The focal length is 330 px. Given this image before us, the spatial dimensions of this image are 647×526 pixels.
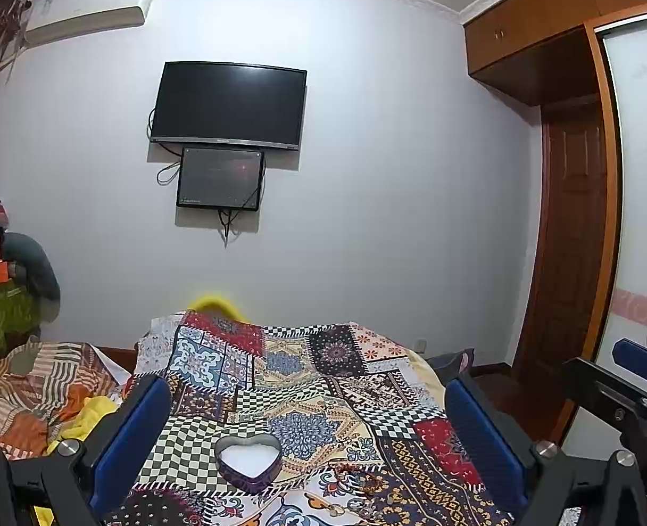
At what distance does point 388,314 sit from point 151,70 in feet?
6.247

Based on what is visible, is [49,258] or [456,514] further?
[49,258]

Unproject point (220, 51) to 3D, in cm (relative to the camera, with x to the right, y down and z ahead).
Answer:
(-52.3, -112.8, 140.7)

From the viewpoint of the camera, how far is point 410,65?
1.669 metres

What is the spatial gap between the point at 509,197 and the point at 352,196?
1168 millimetres

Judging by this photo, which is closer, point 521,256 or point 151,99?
point 151,99

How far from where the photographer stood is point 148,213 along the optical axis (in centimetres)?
144.6

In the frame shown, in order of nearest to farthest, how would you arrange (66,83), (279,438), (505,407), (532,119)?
(279,438)
(66,83)
(505,407)
(532,119)

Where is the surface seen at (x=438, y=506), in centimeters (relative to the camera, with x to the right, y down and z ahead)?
(14.5, 29.1, 29.7)

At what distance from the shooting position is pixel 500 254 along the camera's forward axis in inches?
78.74

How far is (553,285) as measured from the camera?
179.4 centimetres

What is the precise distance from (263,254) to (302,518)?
1.404m

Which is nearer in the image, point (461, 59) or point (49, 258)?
point (49, 258)

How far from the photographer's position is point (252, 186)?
148.7cm

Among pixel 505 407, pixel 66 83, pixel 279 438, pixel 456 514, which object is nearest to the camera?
pixel 456 514

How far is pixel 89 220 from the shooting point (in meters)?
1.356

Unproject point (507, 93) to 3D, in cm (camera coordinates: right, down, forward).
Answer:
(133.9, -124.3, 186.1)

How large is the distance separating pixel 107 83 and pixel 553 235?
2.863m

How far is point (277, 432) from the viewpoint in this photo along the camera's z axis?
491mm

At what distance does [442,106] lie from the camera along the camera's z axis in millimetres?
1752

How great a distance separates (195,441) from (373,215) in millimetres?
1480

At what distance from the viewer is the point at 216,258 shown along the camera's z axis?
1565 millimetres

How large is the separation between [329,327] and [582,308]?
5.374ft
